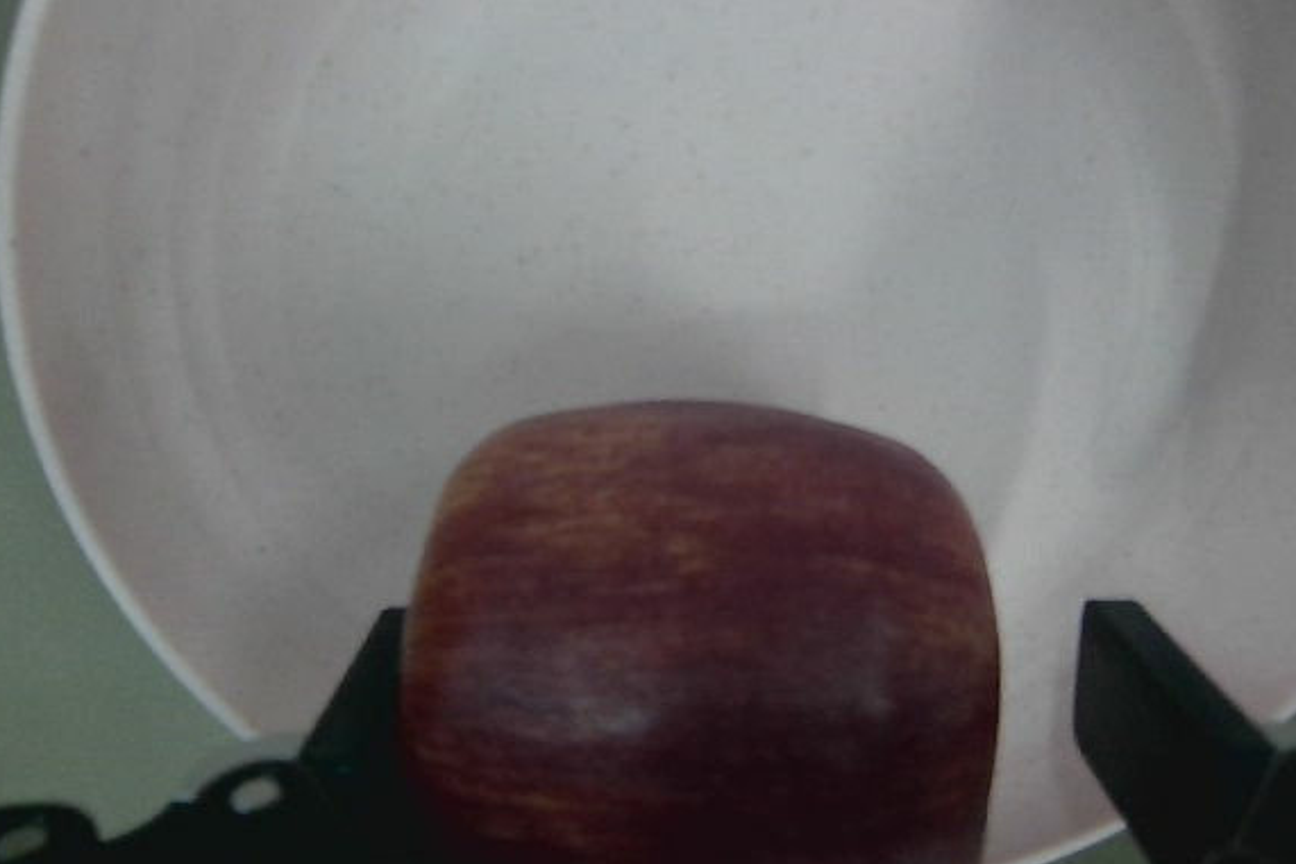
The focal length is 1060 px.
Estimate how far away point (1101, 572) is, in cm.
17.4
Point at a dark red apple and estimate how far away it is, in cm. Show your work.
Position in the image: (702, 638)
Opposite edges: (405, 662), (997, 662)
Size in the image = 997 − 405 = 592 px
Physical size ≈ 6.3 cm
Distance from the camera = focal length × physical size ÷ size in the image = 1060 × 6.3 ÷ 592 = 11.3 cm
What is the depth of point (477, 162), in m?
0.152
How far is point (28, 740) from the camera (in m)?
0.203
